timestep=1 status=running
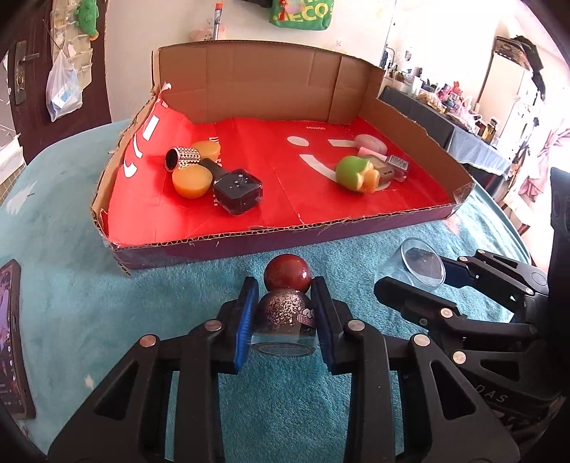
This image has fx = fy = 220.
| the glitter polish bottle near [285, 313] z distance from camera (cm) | 9.2 |
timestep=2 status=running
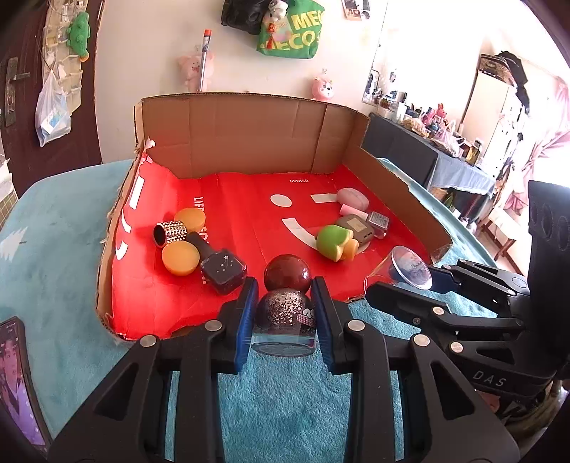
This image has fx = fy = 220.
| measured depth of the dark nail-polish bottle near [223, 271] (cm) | 18.7 |
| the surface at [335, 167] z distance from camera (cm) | 41.0 |
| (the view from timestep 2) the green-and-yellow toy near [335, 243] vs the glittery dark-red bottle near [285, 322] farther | green-and-yellow toy |
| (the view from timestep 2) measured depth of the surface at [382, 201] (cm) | 32.7 |
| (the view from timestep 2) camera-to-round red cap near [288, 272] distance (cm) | 11.1 |
